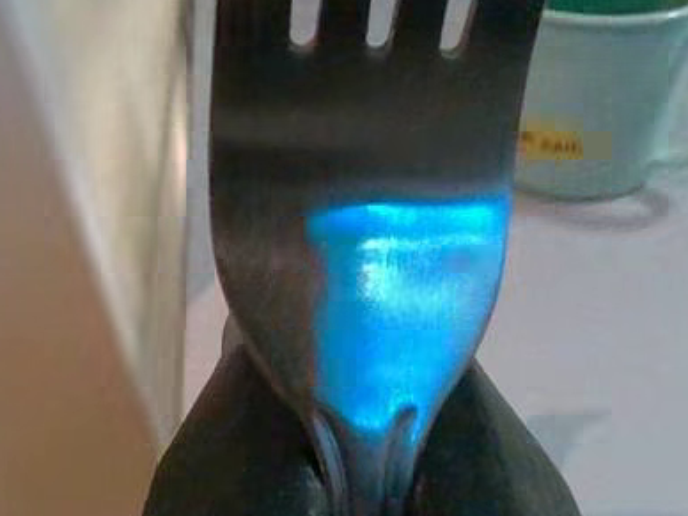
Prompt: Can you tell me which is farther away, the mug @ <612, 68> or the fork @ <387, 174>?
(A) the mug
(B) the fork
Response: (A)

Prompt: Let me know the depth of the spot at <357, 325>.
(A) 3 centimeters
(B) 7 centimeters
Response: (B)

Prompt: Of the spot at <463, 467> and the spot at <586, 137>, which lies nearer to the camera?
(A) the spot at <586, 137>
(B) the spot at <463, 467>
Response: (B)

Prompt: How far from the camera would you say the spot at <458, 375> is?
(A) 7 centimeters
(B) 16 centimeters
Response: (A)

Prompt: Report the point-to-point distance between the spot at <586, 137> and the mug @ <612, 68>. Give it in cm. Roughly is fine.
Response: 3 centimeters.

